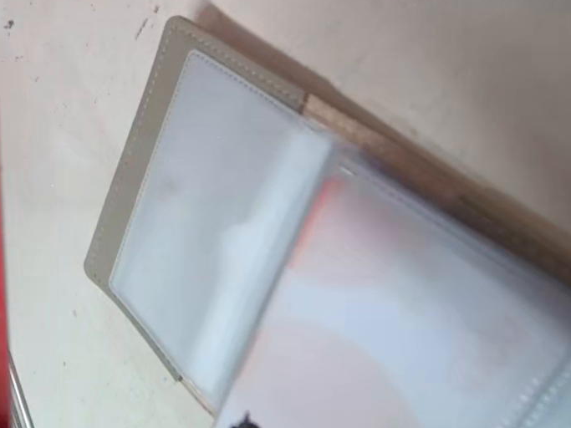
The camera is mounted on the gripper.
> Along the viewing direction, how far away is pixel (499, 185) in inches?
5.5
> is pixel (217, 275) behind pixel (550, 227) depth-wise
yep
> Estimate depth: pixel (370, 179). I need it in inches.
5.9
